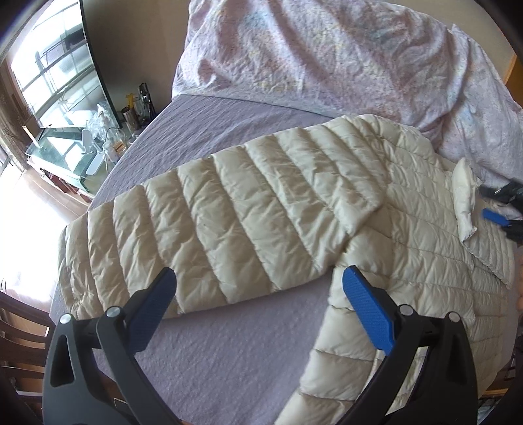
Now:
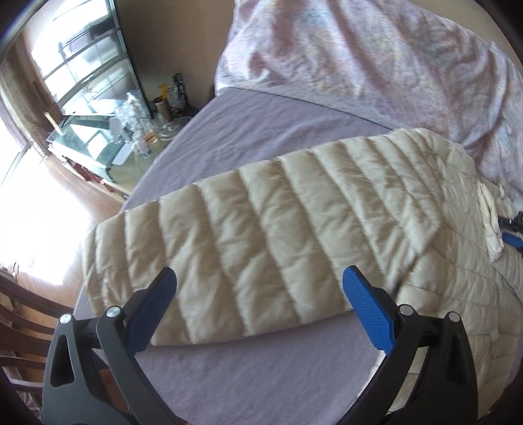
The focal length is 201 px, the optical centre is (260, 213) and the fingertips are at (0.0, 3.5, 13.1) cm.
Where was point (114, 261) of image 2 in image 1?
[78, 254]
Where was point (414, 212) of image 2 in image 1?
[345, 193]
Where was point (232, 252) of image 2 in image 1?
[165, 239]
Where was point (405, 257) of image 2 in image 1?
[333, 238]
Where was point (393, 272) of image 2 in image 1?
[321, 253]
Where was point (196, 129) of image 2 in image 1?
[148, 135]
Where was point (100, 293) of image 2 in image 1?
[69, 283]
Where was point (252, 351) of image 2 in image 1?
[188, 329]
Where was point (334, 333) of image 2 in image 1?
[265, 313]
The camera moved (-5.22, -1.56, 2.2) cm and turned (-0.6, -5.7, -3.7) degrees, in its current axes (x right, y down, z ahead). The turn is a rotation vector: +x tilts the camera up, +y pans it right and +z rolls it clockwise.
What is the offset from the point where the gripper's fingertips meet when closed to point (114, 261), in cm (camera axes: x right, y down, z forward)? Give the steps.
In image 1: (78, 254)
Lens distortion: large, but it mostly cancels out here
Corrected for the turn = (78, 254) rotated by (0.6, 5.7, 3.7) degrees = (110, 238)
Parallax in y = 238 − 261 = -23 px
Pixels from centre = 238 − 213 = 25 px
Depth = (focal length × move down − pixels from centre × move ahead) / parallax = (201 × (-1.56) − 25 × 2.2) / (-23) = (-313.56 − 55) / (-23) = -368.56 / (-23) = 16.0 cm
Right of the camera ≈ -14.8 cm
Down from the camera ≈ 4.8 cm
Offset = (right, down, depth) − fingertips = (-14.8, 4.8, 16.0) − (0.0, 3.5, 13.1) = (-14.8, 1.3, 2.9) cm
Between the fingers? no
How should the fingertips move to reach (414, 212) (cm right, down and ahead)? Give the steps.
In image 1: (345, 193)
Lens distortion: too large to triangulate
Depth by eye ≈ 16.6 cm
Right of the camera ≈ 16.2 cm
Down from the camera ≈ -0.1 cm
Offset = (right, down, depth) − fingertips = (16.2, -0.1, 16.6) − (0.0, 3.5, 13.1) = (16.2, -3.6, 3.5) cm
Between the fingers? no
